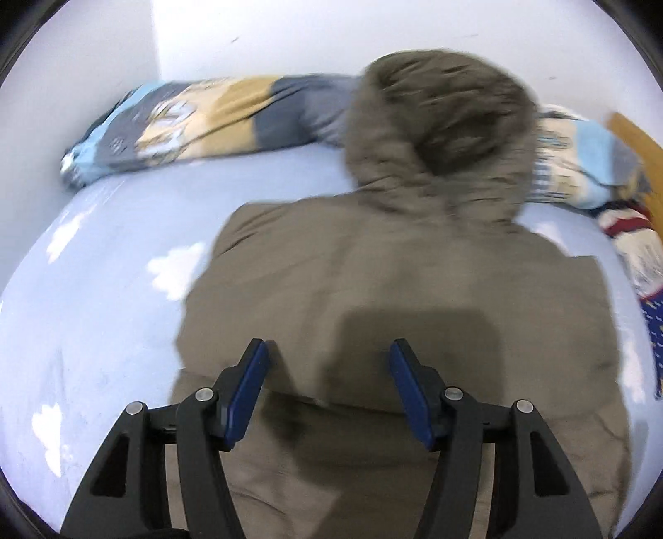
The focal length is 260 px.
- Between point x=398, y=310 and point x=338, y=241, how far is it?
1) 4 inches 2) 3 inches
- 2
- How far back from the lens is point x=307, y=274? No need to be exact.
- 7 inches
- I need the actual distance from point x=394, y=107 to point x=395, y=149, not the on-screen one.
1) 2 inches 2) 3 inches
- 1
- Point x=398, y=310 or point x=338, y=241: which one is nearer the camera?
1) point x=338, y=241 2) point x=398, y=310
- 2
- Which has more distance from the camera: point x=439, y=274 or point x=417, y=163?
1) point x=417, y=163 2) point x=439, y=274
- 1
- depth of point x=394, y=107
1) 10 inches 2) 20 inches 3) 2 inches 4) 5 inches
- 1
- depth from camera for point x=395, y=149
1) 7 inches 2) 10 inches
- 2
